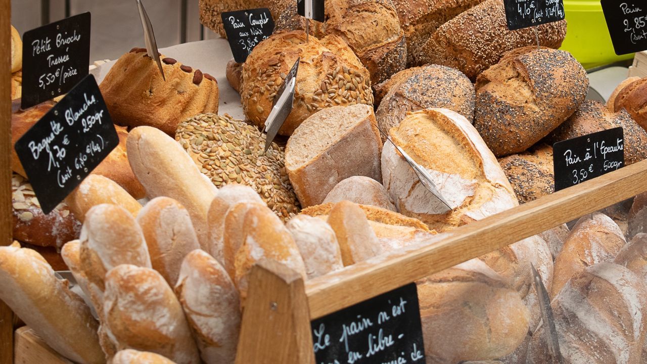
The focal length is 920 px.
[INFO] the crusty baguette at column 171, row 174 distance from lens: 97.8cm
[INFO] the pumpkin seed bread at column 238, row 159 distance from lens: 119.5cm
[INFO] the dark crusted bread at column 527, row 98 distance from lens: 131.5cm
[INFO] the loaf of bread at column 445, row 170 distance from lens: 116.3cm
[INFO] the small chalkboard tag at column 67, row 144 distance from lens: 89.7cm
